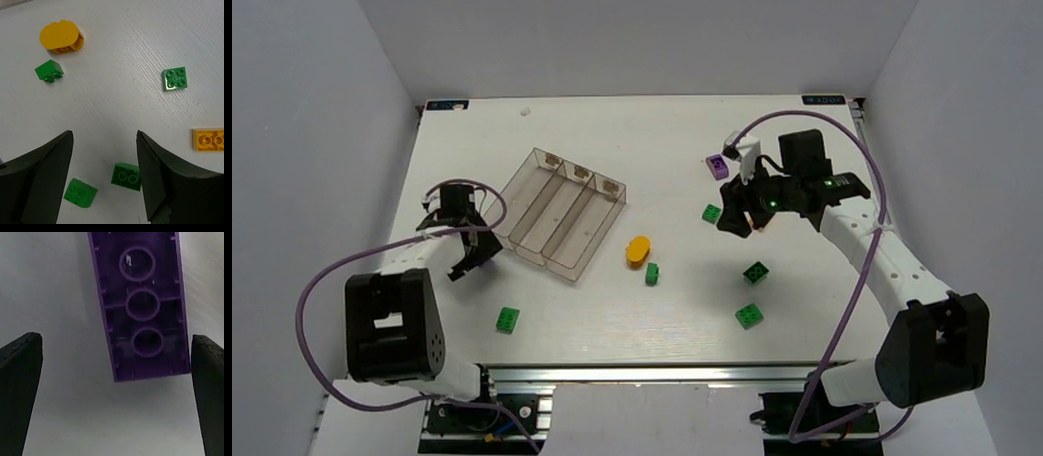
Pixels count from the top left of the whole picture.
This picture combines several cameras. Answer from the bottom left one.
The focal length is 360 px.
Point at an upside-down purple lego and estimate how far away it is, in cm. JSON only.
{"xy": [139, 299], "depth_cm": 14.0}
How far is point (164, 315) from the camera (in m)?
0.142
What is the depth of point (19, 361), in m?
0.120
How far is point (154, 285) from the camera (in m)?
0.138
